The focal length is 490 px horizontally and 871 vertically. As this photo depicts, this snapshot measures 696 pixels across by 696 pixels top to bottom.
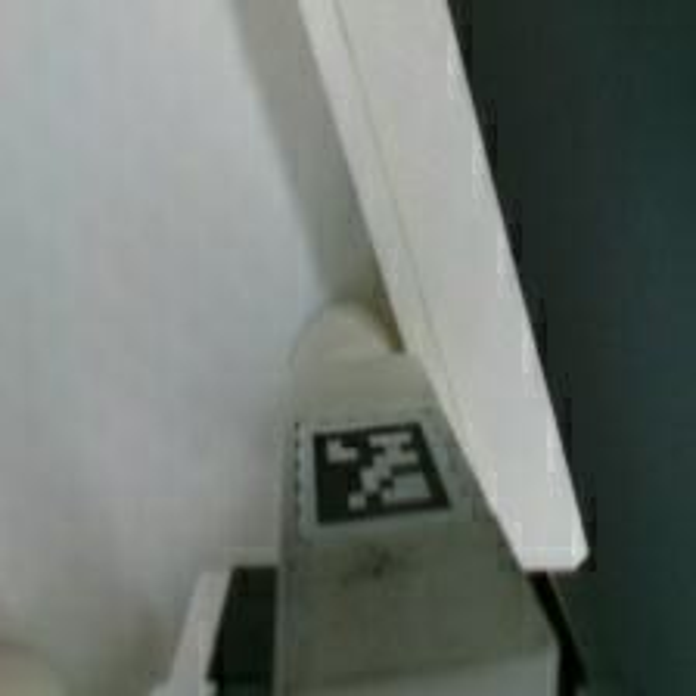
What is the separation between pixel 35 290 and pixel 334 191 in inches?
3.15

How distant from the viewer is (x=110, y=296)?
132 millimetres

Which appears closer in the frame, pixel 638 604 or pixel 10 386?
pixel 10 386

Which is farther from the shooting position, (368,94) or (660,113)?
(660,113)

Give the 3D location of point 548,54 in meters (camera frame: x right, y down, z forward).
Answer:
(0.054, -0.045, 0.136)

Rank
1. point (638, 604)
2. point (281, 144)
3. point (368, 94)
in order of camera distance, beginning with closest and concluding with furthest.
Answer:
point (368, 94) → point (281, 144) → point (638, 604)

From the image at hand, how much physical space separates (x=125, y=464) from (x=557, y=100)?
13.4 cm

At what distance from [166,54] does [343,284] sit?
56 mm

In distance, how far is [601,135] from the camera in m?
0.141

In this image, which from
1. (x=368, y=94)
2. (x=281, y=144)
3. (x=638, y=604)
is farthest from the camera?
(x=638, y=604)

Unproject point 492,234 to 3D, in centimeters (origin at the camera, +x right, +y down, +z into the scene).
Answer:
(3.2, -1.4, 11.3)

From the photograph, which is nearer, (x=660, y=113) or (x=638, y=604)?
(x=660, y=113)

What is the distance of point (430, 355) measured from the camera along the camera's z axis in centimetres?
11.6

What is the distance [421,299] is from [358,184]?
2.1 cm

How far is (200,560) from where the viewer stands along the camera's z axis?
146mm

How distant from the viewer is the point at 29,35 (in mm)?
120

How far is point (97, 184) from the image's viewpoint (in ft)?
0.417

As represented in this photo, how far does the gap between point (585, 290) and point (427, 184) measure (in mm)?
66

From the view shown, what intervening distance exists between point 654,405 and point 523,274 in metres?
0.051

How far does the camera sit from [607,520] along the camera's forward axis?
0.527ft

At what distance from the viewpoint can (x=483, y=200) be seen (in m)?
0.112

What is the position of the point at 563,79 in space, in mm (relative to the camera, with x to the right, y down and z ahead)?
(59, -41, 137)

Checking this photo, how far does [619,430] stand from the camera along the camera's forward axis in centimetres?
15.6
